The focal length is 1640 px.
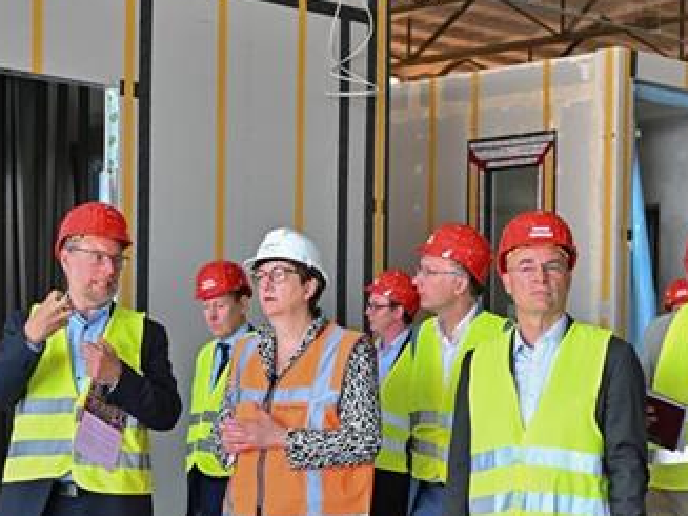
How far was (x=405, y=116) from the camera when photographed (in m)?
10.5

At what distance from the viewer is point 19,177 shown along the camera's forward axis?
317 inches

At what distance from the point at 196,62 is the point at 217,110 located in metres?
0.26

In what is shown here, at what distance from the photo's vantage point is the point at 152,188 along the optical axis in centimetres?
736

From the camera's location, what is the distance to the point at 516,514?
4.47 m

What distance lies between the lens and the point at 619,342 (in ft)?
14.8

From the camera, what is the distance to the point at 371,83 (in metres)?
8.36

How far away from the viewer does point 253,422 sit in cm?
466

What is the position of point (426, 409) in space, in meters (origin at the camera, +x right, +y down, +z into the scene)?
(0.32, 0.60, 6.63)

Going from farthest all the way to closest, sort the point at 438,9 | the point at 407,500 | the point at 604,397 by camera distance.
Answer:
the point at 438,9 > the point at 407,500 > the point at 604,397

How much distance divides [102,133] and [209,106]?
3.08ft

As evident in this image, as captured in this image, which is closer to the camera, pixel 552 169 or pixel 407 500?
pixel 407 500

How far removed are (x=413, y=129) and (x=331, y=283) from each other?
2.51 meters

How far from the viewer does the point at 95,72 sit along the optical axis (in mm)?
7129

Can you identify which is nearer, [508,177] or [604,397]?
[604,397]

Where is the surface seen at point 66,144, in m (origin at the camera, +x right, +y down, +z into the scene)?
(-1.40, -0.58, 8.22)

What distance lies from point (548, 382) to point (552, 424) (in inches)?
4.6

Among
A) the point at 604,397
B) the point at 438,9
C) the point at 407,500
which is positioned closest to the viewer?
the point at 604,397

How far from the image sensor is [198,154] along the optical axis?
297 inches

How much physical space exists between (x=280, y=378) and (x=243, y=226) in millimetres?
3029

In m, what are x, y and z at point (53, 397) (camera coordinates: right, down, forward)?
(-0.88, 0.42, 4.94)

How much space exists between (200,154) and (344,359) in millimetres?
2980

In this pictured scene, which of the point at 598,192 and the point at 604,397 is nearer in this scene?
the point at 604,397
